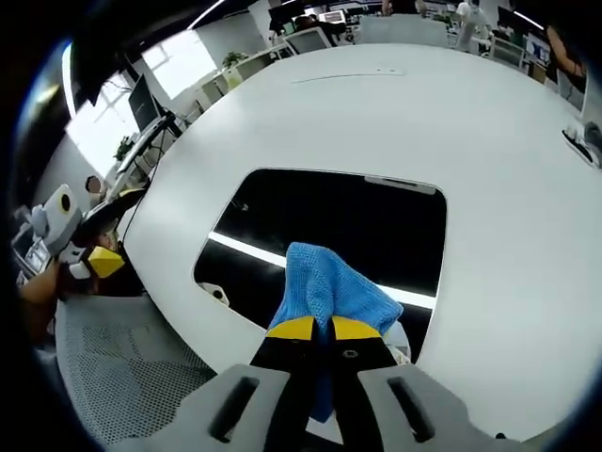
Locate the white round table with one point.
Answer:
[490,140]

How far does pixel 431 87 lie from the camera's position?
10.10 inches

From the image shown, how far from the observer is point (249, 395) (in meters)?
0.047

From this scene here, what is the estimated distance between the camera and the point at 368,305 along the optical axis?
0.353ft

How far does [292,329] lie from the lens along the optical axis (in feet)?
0.295

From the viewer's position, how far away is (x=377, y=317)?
0.101 m

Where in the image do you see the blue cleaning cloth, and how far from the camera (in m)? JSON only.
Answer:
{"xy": [329, 288], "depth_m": 0.116}

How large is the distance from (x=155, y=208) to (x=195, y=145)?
0.653 feet

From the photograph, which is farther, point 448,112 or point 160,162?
point 160,162

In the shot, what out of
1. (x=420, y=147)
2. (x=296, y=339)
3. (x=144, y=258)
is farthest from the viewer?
(x=144, y=258)

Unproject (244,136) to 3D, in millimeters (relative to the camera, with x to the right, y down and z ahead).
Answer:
(-125, -175, 328)

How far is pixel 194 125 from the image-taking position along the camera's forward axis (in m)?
0.570

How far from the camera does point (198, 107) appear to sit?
3526 millimetres

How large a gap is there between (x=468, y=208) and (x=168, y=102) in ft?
16.626

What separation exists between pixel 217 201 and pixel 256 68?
167.00 inches

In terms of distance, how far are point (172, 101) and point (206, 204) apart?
15.910 feet

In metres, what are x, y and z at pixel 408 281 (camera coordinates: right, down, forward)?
(0.069, 0.036, 0.124)

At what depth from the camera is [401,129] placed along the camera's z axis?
0.694 ft

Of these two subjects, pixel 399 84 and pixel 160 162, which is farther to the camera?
pixel 160 162

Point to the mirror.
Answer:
(329, 221)
